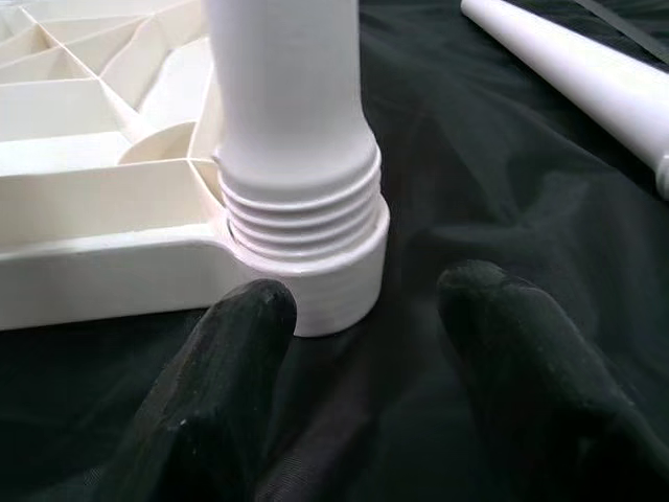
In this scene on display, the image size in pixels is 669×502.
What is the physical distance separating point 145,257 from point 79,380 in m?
0.04

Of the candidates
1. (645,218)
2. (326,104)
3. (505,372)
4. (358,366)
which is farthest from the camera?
(645,218)

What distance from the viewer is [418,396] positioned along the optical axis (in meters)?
0.11

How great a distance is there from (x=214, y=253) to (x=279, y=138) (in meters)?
0.05

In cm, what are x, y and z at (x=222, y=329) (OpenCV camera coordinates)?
(-1.9, 1.4, 7.1)

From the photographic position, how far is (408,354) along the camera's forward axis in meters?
0.12

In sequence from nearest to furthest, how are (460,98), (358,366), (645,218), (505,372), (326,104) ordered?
1. (505,372)
2. (326,104)
3. (358,366)
4. (645,218)
5. (460,98)

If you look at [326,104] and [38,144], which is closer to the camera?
[326,104]

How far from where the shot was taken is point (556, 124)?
0.23m

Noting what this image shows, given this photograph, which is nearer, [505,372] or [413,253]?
[505,372]

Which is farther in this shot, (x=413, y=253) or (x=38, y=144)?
(x=38, y=144)

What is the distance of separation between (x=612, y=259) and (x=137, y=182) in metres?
0.16

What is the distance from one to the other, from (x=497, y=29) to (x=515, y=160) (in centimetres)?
17.6

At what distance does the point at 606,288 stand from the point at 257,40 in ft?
0.45

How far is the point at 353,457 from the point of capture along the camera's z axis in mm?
102

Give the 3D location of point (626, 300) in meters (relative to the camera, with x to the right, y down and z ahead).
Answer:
(0.097, 0.018, 0.138)

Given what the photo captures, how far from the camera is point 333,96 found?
92 millimetres

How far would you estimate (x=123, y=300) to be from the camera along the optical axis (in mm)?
132

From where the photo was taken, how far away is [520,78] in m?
0.28

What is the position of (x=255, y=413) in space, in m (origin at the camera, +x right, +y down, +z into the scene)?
(-0.013, 0.028, 0.069)

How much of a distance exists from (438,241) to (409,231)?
0.040 ft

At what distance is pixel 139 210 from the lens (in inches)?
4.92

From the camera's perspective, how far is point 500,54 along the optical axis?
0.32 metres
